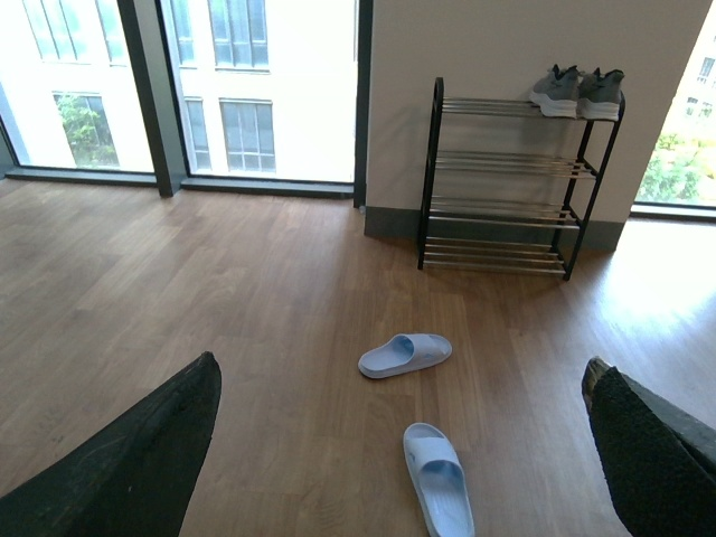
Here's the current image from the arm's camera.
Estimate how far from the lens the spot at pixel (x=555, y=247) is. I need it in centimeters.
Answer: 141.2
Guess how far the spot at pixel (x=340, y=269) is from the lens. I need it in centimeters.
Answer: 129.2
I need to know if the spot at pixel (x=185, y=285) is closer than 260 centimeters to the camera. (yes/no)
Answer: Yes
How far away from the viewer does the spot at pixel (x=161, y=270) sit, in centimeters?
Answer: 129.7
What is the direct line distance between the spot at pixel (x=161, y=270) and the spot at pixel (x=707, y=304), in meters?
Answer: 1.490
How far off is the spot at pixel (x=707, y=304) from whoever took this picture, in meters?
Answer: 1.149
